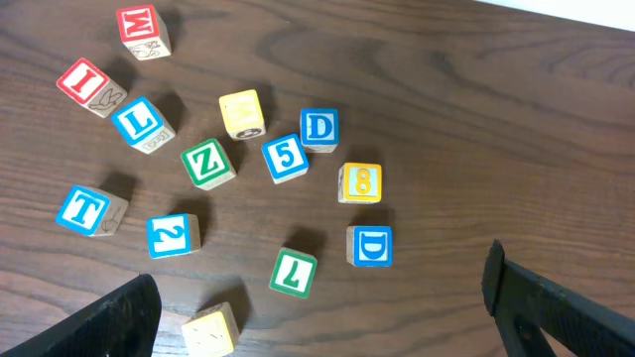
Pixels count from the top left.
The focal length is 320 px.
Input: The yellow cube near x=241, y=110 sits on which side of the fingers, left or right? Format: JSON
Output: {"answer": "left"}
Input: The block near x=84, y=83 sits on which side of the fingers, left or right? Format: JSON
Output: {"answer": "left"}
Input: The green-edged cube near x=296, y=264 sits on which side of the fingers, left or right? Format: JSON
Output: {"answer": "left"}
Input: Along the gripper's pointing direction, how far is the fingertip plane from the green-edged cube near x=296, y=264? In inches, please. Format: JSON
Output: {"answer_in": 4.9}
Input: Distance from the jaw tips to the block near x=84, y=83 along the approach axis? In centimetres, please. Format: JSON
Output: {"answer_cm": 18.4}
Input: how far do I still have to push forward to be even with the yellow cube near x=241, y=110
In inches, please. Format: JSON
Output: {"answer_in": 7.3}
